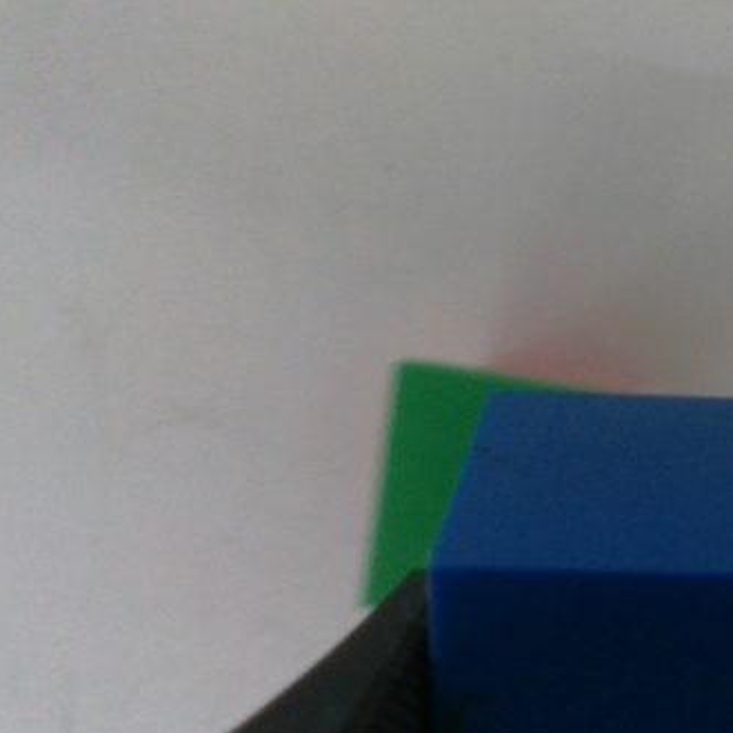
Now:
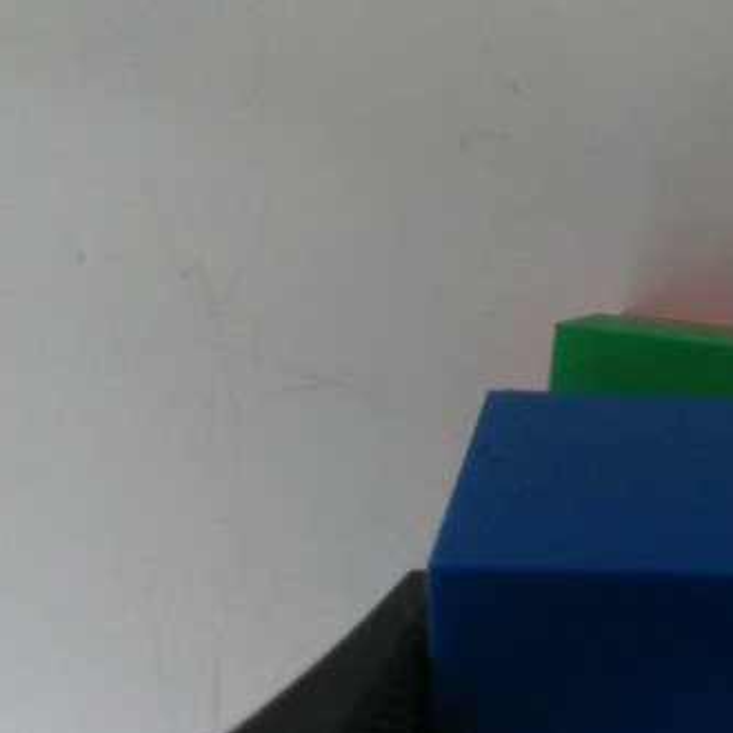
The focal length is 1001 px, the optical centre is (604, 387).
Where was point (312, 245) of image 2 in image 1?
[191, 290]
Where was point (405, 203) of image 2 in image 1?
[281, 257]
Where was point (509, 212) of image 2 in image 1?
[377, 271]
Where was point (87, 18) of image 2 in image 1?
out of view
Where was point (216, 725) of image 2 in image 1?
out of view
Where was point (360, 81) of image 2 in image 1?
[247, 145]
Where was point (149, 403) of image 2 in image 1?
[22, 430]
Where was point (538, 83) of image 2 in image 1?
[410, 159]
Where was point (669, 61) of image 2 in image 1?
[528, 148]
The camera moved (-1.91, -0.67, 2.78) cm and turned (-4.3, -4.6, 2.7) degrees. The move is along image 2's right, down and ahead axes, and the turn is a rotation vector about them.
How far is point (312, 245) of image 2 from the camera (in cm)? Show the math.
Match in image 1: (191, 290)
Lens distortion: small
Corrected for the turn = (191, 290) rotated by (4.3, 4.6, -2.7) degrees = (273, 235)
Shift in x = 273 − 312 = -39 px
Pixels from centre = 273 − 604 = -331 px
Depth = (focal length × move right − pixels from centre × move ahead) ÷ shift = (1001 × (-1.91) − (-331) × 2.78) ÷ (-39) = (-1911.91 − (-920.18)) ÷ (-39) = -991.73 ÷ (-39) = 25.4 cm
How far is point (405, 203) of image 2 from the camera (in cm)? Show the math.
Match in image 1: (281, 257)
Lens distortion: small
Corrected for the turn = (281, 257) rotated by (4.3, 4.6, -2.7) degrees = (357, 197)
Shift in x = 357 − 405 = -48 px
Pixels from centre = 357 − 604 = -247 px
Depth = (focal length × move right − pixels from centre × move ahead) ÷ shift = (1001 × (-1.91) − (-247) × 2.78) ÷ (-48) = (-1911.91 − (-686.66)) ÷ (-48) = -1225.25 ÷ (-48) = 25.5 cm
